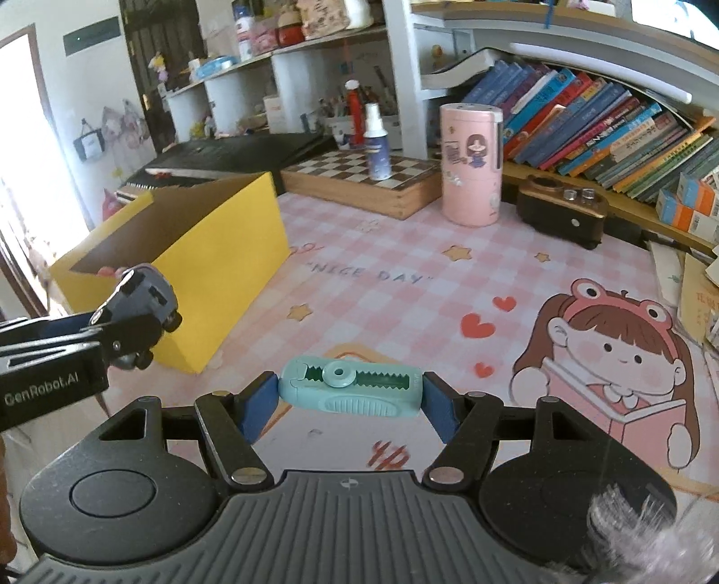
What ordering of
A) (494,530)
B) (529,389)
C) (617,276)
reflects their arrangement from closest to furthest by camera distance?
(494,530) → (529,389) → (617,276)

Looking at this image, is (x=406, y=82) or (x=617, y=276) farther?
(x=406, y=82)

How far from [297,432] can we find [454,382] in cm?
12.8

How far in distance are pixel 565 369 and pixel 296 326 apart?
10.03 inches

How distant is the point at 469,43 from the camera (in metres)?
0.555

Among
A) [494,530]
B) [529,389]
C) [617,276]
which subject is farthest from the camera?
[617,276]

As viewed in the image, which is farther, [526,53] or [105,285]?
[526,53]

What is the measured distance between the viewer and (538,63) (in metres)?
0.381

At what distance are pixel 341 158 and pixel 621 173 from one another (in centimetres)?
50.8

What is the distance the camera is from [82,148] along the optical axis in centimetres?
163.0

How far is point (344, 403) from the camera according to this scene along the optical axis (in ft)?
0.436

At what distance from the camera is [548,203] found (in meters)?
0.371

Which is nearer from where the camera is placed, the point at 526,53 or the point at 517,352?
the point at 517,352

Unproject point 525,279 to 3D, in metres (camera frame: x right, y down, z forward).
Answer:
(0.197, -0.021, 0.335)

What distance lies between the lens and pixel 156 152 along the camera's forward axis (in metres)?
2.080

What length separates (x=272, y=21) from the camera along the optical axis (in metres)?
0.626

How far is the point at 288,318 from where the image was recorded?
1.120 feet

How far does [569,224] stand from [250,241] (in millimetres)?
398

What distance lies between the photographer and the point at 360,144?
63.6 cm

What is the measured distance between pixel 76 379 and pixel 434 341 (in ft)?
0.872

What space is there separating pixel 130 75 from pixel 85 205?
1.022 m

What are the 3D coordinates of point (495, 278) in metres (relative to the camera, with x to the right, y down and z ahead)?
(0.164, -0.023, 0.343)

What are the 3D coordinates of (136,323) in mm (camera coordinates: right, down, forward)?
(-114, 13, 157)
